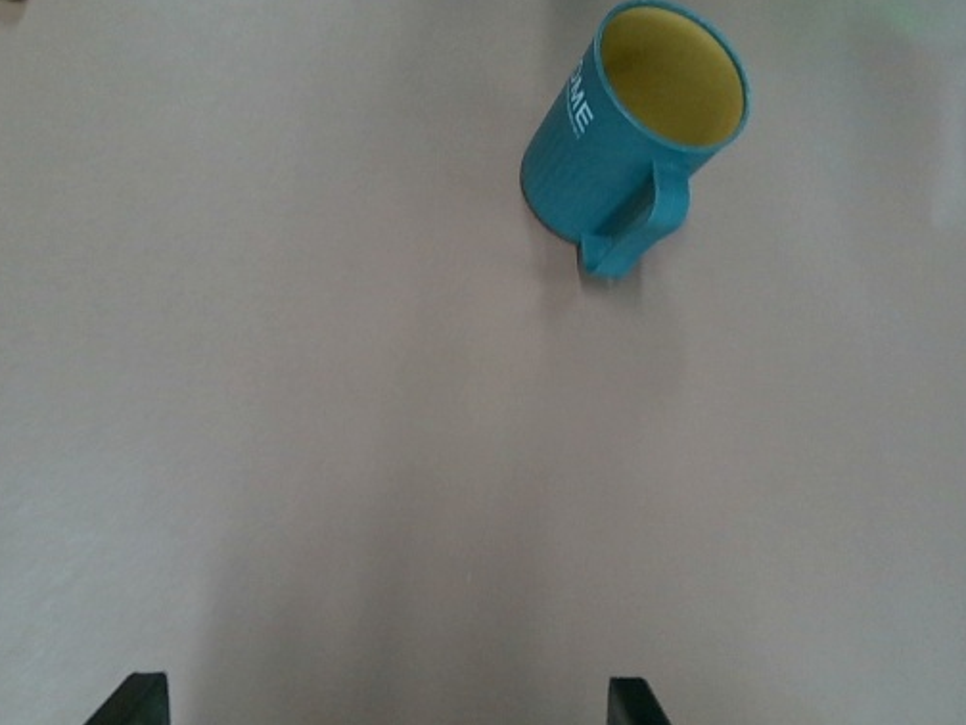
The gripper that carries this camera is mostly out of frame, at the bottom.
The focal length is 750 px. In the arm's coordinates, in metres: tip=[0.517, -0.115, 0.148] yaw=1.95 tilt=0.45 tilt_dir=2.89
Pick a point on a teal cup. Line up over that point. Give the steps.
Teal cup: at (652, 100)
Spot straight below the gripper: (317, 659)
Error right in the picture ≈ 0.160 m
Error up in the picture ≈ 0.270 m
Picture right, in the arm's axes = (cos(yaw), sin(yaw)) = (cos(1.95), sin(1.95)) = (-0.370, 0.929)
Picture up, in the arm's axes = (-sin(yaw), cos(yaw)) = (-0.929, -0.370)
Move = error right × picture right + error up × picture up = 0.160 × (-0.370, 0.929) + 0.270 × (-0.929, -0.370) = (-0.310, 0.049) m
Target = tip + move = (0.517, -0.115) + (-0.310, 0.049) = (0.207, -0.066) m
Distance to move = √((-0.310)² + 0.049²) = 0.314 m
Lined up to begin with (within 0.02 m)? 0.314 ≥ 0.02, so no
